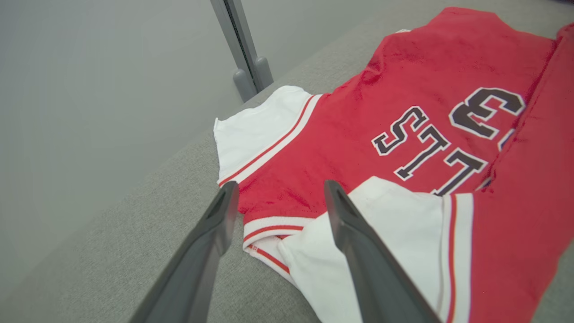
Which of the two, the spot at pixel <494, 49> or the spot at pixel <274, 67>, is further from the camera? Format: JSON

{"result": "spot at pixel <274, 67>"}

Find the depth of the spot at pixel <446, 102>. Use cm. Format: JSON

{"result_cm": 21.5}

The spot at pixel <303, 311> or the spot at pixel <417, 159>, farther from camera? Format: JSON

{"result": "spot at pixel <417, 159>"}

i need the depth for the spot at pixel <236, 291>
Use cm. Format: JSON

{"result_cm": 17.5}

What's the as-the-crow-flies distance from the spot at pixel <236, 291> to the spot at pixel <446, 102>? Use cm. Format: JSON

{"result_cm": 26.3}

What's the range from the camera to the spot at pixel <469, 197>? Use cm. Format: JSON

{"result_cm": 15.6}

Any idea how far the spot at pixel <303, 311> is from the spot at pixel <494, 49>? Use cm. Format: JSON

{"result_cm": 33.8}

